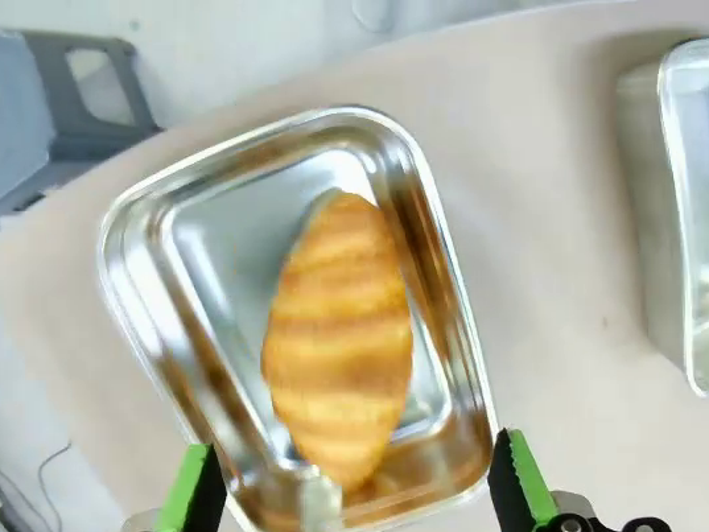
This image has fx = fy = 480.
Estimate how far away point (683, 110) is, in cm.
19.0
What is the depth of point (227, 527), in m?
0.29
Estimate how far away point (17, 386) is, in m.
1.25
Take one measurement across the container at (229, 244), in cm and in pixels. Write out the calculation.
Real size ≈ 12.8 cm
Edge pixels: (154, 383), (461, 281)
Apparent size = √((461 - 154)² + (383 - 281)²) = 324 px
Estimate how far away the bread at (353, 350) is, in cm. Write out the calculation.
Real size ≈ 6.4 cm
Edge pixels: (266, 333), (411, 362)
Apparent size = √((411 - 266)² + (362 - 333)²) = 148 px
Distance = focal length · real size / apparent size = 480 · 6.4 / 148 = 20.8 cm
